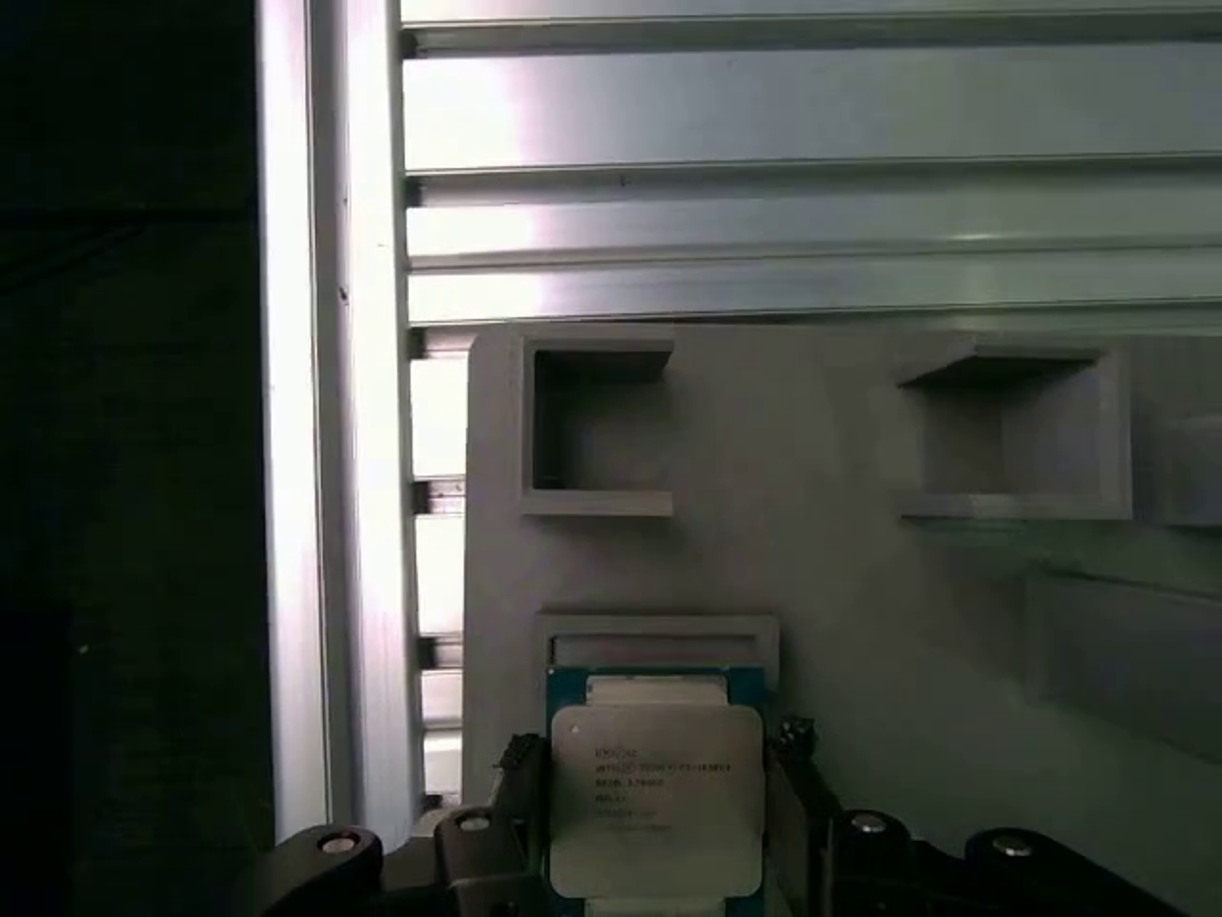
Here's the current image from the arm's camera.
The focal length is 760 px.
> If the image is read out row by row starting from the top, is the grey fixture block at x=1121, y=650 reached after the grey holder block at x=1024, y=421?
yes
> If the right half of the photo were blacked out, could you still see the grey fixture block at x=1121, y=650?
no
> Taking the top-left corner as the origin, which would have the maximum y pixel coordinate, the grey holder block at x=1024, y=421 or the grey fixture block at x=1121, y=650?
the grey fixture block
